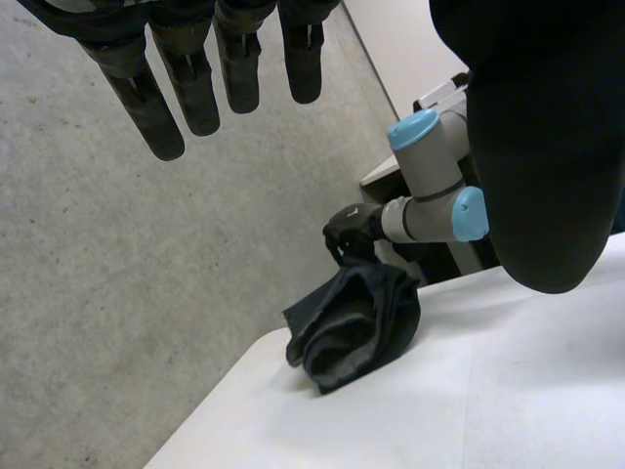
which one closer to camera, the spot at pixel (204, 319) or the spot at pixel (345, 390)?
spot at pixel (345, 390)
Is the spot at pixel (325, 330) in excess of 250 millimetres from the lens? (yes/no)
yes
The spot at pixel (65, 447) is how far from the camera (mm)? No need to be exact. Digits only.
565
Can you measure the spot at pixel (21, 318) to the spot at pixel (351, 296) (mm)? No need to be exact. Digits only.
499
In the actual world, the spot at pixel (325, 330) is how far from the spot at pixel (204, 319) (mm)? No need to be exact. Digits only.
376
The spot at pixel (21, 318) is less than 200 millimetres from camera, true? (yes/no)
no
Where along the depth axis is the spot at pixel (351, 296), counting from the camera (mm)? No need to be exact. Digits only.
573
